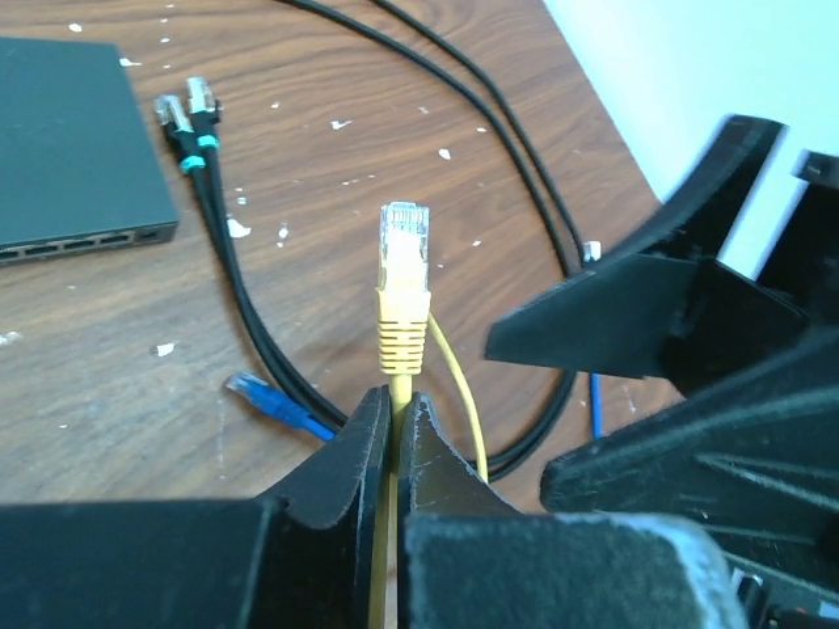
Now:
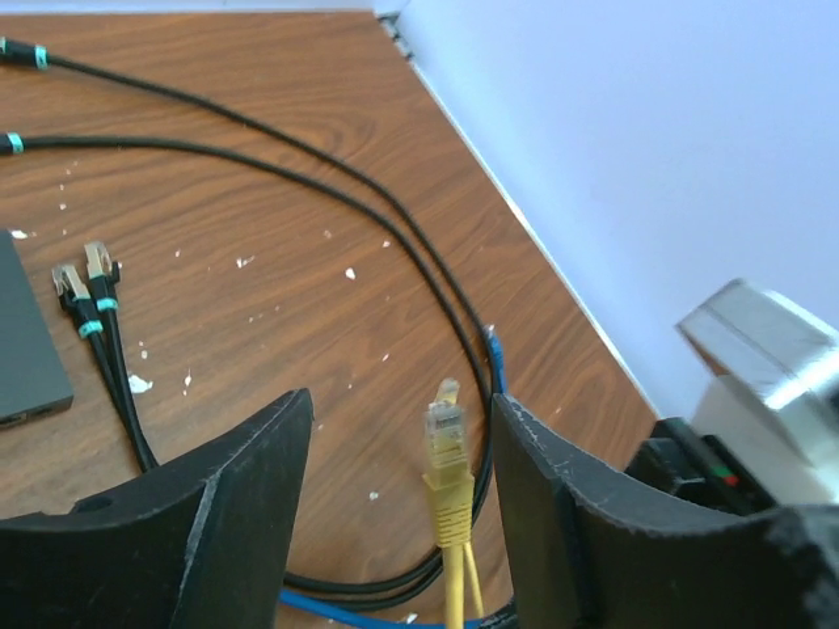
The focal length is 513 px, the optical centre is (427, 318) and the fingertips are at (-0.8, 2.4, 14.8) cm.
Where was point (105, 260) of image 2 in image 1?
[207, 97]
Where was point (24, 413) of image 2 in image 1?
[131, 231]
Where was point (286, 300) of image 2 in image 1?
[380, 170]
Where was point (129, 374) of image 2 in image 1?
[227, 216]
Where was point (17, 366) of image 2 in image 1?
[127, 182]
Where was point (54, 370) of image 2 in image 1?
[160, 195]
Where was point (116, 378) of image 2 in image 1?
[216, 217]
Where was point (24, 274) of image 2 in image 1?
[131, 98]
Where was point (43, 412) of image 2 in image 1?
[149, 236]
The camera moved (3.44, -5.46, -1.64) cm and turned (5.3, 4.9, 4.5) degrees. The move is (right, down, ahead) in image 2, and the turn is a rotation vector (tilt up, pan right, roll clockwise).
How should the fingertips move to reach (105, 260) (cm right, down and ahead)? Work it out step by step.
Same point in image 1: (207, 97)
Lens distortion: small
With the camera's turn undone = (207, 97) rotated by (-5.3, -4.9, -4.5) degrees = (146, 163)
Parallax in y = 163 - 260 = -97 px
Pixels from centre = 163 - 318 = -155 px
Depth = (focal length * move down - pixels from centre * move ahead) / parallax = (513 * (-5.46) - (-155) * (-1.64)) / (-97) = (-2800.98 - 254.2) / (-97) = -3055.18 / (-97) = 31.5 cm
Right of the camera ~ -20.1 cm
Down from the camera ~ -3.6 cm
From the fingertips = (right, down, depth) - fingertips = (-20.1, -3.6, 31.5) - (-0.8, 2.4, 14.8) = (-19.3, -6.0, 16.7) cm
If I closed now, would that point be between the fingertips? no
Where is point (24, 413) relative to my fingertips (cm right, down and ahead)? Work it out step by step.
Same point in image 1: (131, 231)
Lens distortion: small
With the camera's turn undone = (131, 231) rotated by (-5.3, -4.9, -4.5) degrees = (68, 302)
Parallax in y = 302 - 413 = -111 px
Pixels from centre = 302 - 318 = -16 px
Depth = (focal length * move down - pixels from centre * move ahead) / parallax = (513 * (-5.46) - (-16) * (-1.64)) / (-111) = (-2800.98 - 26.24) / (-111) = -2827.22 / (-111) = 25.5 cm
Right of the camera ~ -20.4 cm
Down from the camera ~ 4.8 cm
From the fingertips = (right, down, depth) - fingertips = (-20.4, 4.8, 25.5) - (-0.8, 2.4, 14.8) = (-19.6, 2.4, 10.7) cm
If I closed now, would that point be between the fingertips? no
